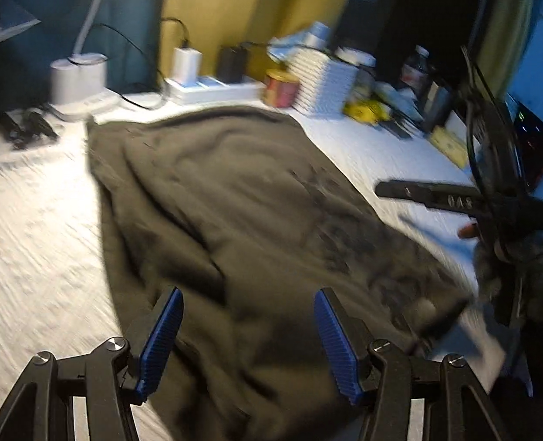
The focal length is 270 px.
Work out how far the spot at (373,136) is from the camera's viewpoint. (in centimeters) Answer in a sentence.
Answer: Relative to the camera, the spot at (373,136) sits at a depth of 48.6 cm.
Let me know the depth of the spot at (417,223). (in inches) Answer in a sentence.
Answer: Seen from the camera, the spot at (417,223) lies at a depth of 12.2 in.
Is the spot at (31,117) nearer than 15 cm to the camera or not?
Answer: No
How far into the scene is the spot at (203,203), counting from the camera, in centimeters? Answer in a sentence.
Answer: The spot at (203,203) appears at a camera distance of 19.6 cm.
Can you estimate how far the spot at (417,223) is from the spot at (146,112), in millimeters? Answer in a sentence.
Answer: The real-world distance between the spot at (146,112) and the spot at (417,223) is approximately 395 mm.
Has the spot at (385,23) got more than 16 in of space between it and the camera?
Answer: Yes
